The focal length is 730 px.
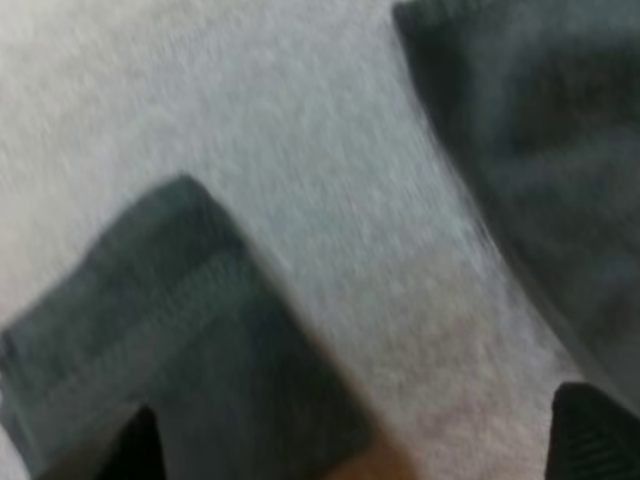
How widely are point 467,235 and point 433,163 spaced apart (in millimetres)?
35

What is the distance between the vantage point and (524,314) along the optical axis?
0.288m

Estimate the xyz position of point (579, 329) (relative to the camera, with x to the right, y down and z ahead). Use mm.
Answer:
(99, 34, 281)

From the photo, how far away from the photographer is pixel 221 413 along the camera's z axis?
0.930 ft

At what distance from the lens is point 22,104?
15.47 inches

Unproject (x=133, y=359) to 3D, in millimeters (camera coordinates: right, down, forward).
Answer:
(-77, 50, 303)

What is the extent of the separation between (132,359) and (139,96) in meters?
0.140

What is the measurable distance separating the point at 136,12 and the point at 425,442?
25.5cm

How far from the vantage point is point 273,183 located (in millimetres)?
335

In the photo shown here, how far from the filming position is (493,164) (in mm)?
304

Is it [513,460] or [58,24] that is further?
[58,24]

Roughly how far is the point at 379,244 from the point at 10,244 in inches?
7.76

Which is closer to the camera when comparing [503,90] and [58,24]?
[503,90]

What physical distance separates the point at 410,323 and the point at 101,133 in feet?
0.614

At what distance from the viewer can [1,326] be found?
14.55 inches

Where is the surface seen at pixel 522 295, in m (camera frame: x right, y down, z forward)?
(0.080, 0.022, 0.290)

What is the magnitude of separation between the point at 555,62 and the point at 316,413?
17.4cm

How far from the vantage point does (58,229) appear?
37.0 cm

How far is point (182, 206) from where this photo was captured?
1.090 ft

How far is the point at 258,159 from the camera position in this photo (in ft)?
1.116
